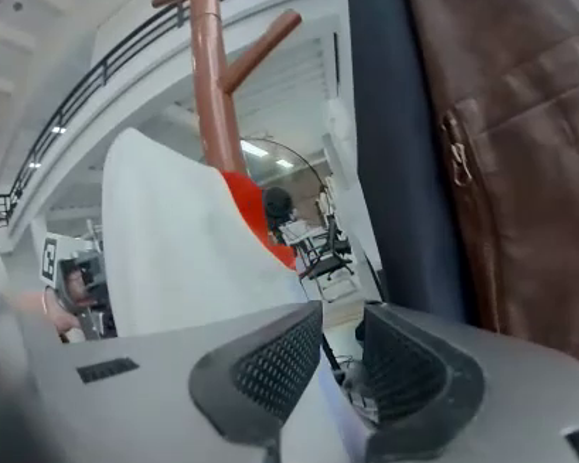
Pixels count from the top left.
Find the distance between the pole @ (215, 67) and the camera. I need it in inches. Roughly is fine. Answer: That's 6 in.
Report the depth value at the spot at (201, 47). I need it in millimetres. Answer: Somewhere near 153 mm.
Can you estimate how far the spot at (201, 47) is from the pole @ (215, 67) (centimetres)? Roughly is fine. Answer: approx 3 cm
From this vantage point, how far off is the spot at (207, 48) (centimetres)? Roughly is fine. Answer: The depth is 15 cm.
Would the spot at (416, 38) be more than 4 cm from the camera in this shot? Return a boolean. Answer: True
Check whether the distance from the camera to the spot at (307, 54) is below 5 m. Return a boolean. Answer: True
